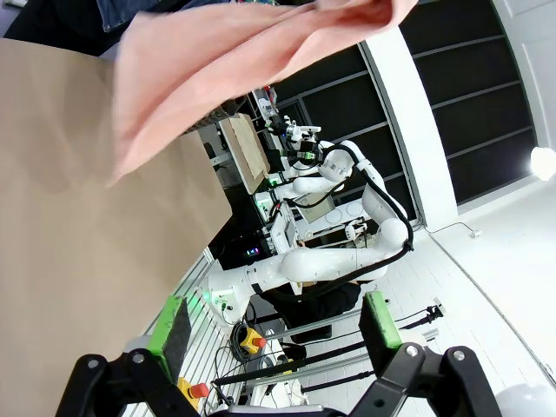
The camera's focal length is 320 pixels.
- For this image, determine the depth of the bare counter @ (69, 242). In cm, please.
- 41.7 cm.
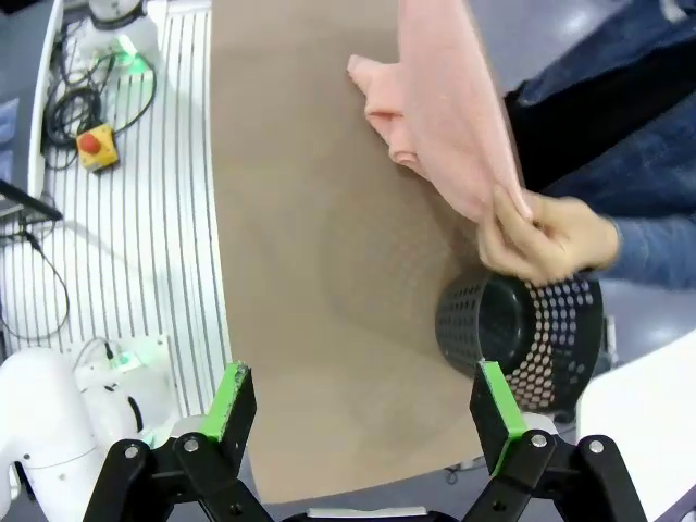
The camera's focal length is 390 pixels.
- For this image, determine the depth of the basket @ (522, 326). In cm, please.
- 69.5 cm.
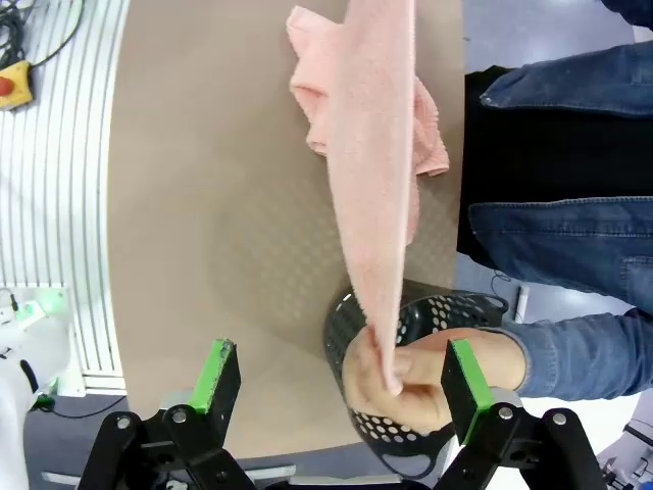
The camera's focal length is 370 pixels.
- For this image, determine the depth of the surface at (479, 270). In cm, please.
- 184.8 cm.
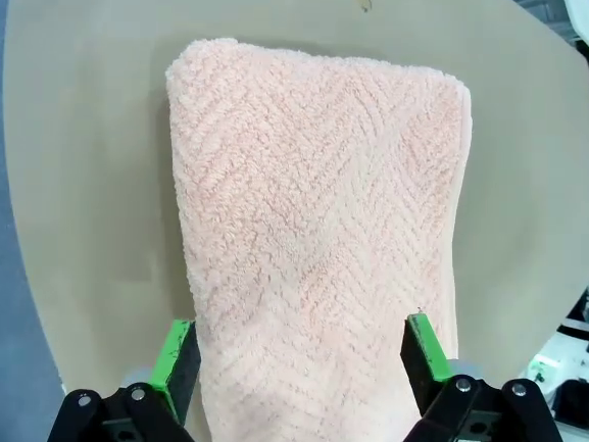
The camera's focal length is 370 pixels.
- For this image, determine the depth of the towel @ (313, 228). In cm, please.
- 17.8 cm.
